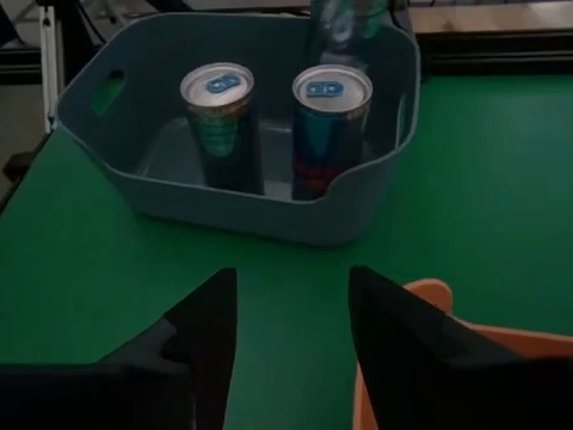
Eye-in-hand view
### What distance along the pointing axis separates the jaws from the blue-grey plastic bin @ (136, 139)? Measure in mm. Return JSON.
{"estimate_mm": 315}

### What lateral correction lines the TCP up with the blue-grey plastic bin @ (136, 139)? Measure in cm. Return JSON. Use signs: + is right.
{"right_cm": -12.7}

